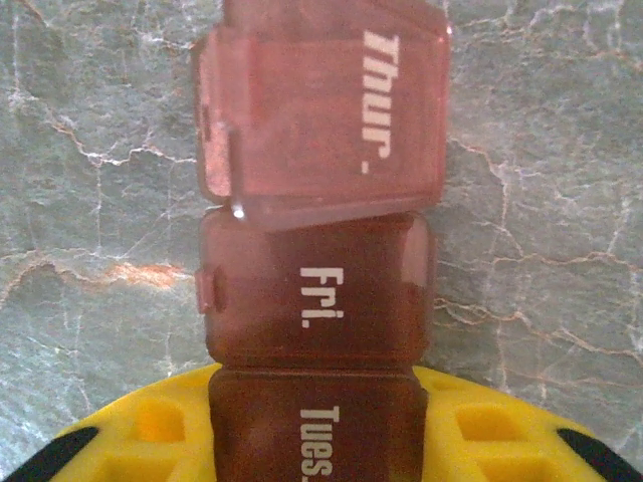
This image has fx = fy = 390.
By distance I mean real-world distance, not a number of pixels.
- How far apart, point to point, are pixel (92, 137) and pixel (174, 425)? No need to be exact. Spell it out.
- seven centimetres
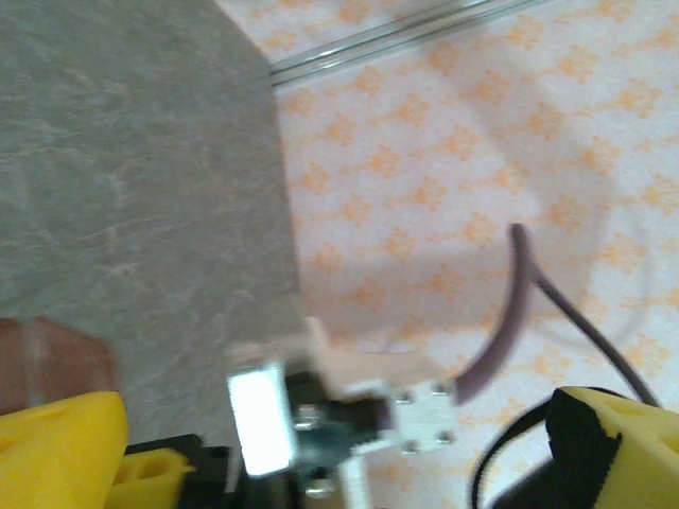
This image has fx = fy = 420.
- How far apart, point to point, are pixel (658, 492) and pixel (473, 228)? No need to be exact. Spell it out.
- sixty centimetres
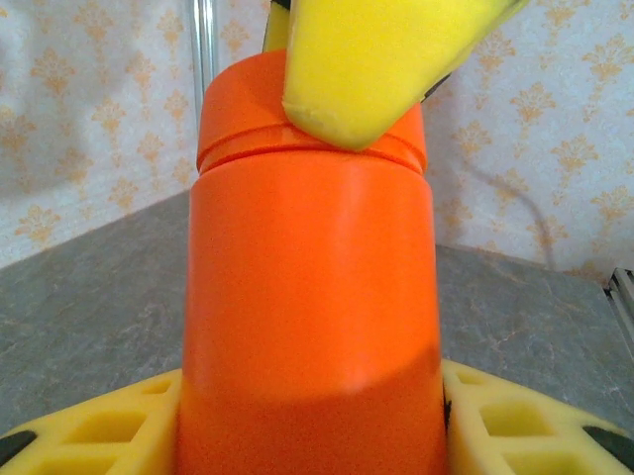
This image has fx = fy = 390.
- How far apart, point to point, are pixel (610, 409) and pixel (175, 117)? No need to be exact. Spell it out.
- seventy-three centimetres
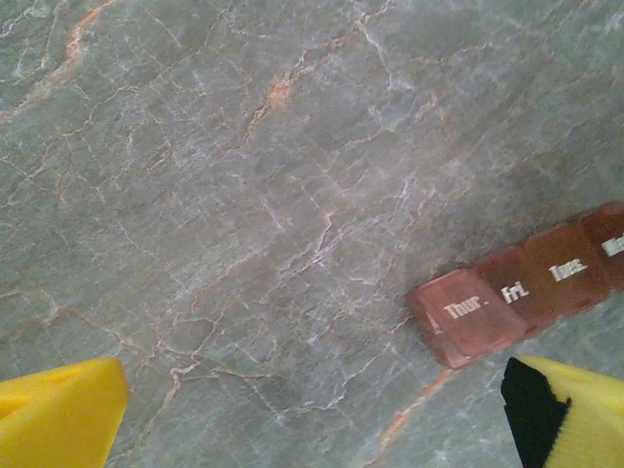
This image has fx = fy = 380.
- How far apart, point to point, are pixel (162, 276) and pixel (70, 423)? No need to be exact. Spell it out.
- twelve centimetres
